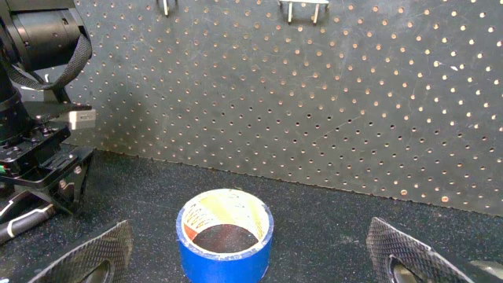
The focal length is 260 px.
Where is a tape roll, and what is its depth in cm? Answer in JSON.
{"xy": [222, 211], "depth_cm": 28.7}
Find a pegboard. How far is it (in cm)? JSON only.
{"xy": [348, 103], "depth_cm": 31.6}
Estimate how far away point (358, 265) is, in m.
0.264
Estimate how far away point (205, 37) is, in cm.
32.3
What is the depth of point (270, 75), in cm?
32.4
